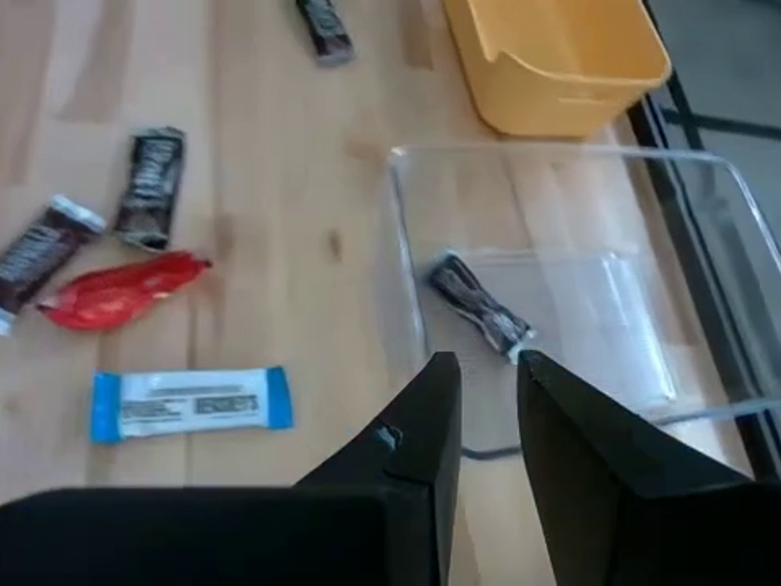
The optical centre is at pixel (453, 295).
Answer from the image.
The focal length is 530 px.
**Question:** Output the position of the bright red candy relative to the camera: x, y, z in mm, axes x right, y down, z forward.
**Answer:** [-178, 4, 271]

